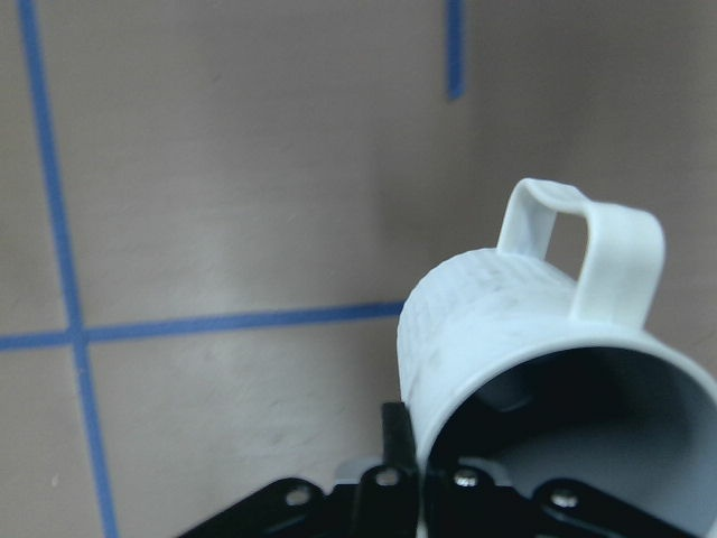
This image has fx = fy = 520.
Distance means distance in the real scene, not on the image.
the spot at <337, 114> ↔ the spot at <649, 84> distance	18.4cm.
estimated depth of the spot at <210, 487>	35.3cm.
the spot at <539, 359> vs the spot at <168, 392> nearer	The spot at <539, 359>.
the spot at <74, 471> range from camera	34.9cm.
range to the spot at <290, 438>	34.7cm.
